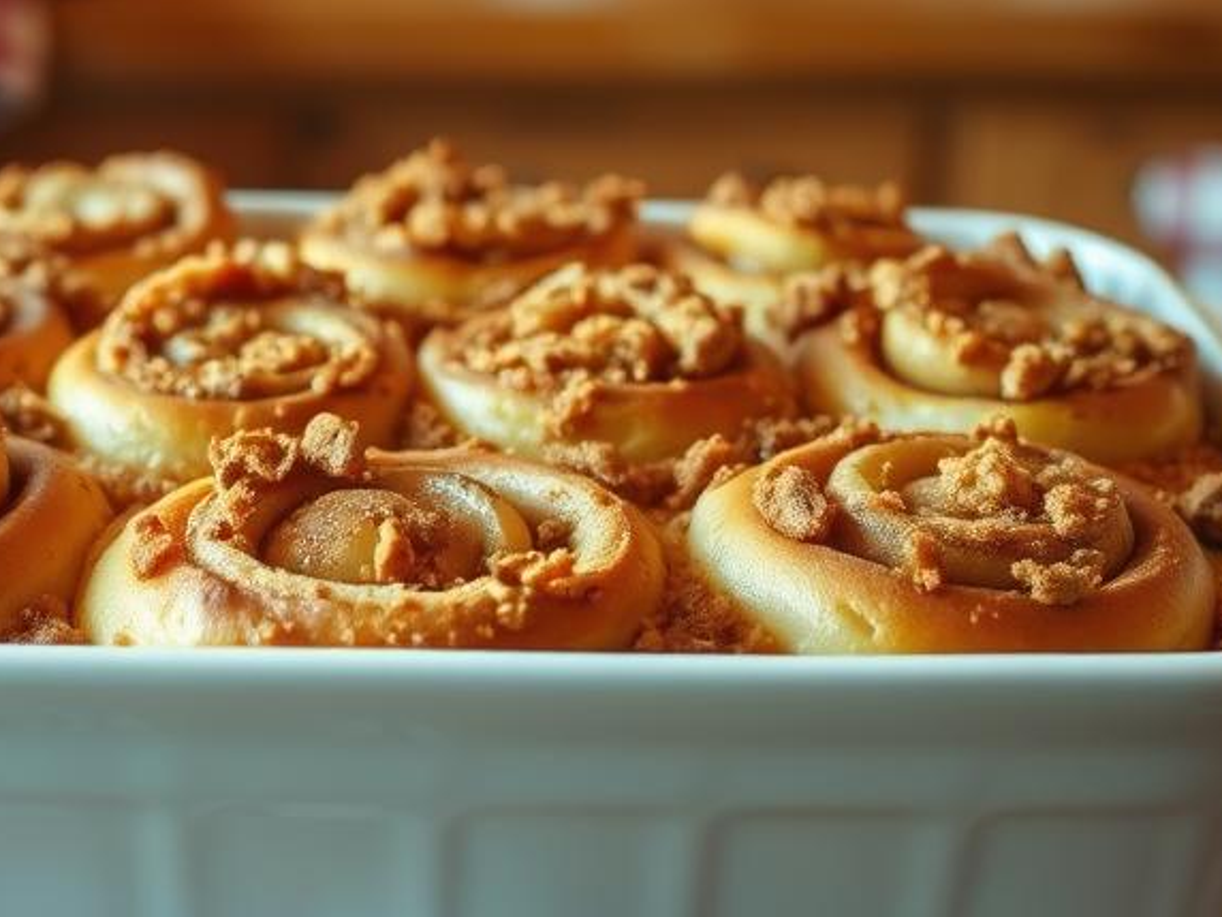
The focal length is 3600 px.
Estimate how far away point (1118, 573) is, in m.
0.576
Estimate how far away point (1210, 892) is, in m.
0.559
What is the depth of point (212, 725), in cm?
53.3
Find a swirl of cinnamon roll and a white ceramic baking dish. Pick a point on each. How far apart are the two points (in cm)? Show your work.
Swirl of cinnamon roll: pixel (377, 552), depth ≈ 56.5 cm
White ceramic baking dish: pixel (417, 747), depth ≈ 53.5 cm
Offset in the image plane ≈ 3.0 cm
Depth offset = 56.5 − 53.5 = 3.0 cm
Total distance = √(offset in the image plane² + depth offset²) = √(3.0² + 3.0²) = 4.2 cm
